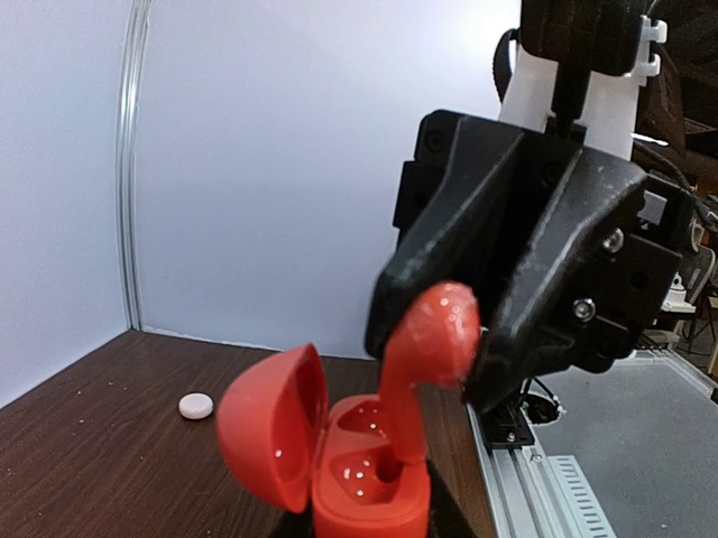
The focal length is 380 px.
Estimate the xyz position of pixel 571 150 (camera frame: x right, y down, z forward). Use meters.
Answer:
(0.057, -0.036, 0.091)

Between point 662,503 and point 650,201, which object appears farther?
point 662,503

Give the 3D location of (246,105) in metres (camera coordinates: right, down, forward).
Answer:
(-0.242, -0.344, 0.663)

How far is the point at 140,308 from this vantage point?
0.787 metres

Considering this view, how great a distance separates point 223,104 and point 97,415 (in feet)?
1.995

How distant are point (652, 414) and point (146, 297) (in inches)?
41.32

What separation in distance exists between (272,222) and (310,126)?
0.657 ft

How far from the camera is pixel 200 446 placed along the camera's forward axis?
0.407m

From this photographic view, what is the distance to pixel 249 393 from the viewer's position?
69 millimetres

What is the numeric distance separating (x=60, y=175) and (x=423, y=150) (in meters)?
0.732

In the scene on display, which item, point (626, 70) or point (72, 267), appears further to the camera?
point (72, 267)

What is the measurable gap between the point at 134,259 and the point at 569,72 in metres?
0.896

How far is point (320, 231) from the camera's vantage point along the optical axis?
0.710 metres

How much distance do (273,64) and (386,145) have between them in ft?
0.923

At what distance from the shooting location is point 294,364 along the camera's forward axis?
0.252 feet

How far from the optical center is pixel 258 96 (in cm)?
65.8

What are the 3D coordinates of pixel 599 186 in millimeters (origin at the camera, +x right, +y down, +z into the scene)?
(51, -21, 71)

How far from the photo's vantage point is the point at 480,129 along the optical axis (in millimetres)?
92

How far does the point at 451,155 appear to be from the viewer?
3.22 inches

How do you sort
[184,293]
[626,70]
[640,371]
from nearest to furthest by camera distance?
1. [626,70]
2. [640,371]
3. [184,293]

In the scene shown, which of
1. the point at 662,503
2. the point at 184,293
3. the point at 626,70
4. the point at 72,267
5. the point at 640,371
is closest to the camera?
the point at 626,70

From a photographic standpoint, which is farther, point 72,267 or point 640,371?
point 640,371

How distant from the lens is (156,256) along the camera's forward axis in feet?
2.467
